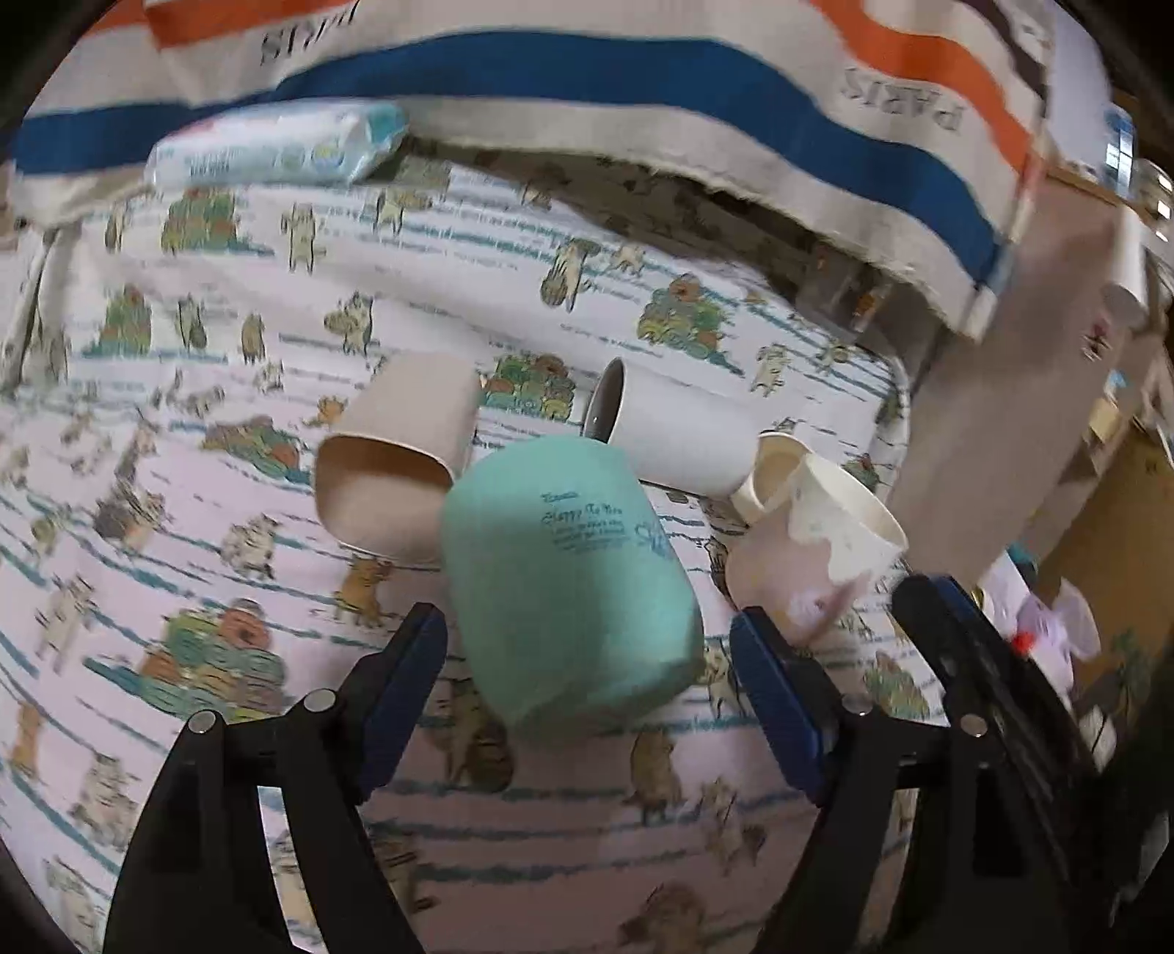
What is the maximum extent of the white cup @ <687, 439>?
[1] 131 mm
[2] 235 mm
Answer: 1
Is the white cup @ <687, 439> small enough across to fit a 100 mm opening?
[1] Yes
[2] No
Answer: 1
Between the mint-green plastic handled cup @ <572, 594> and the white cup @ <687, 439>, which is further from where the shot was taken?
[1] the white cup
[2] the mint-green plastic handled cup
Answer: 1
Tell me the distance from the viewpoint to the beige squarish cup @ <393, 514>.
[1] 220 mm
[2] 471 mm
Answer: 1
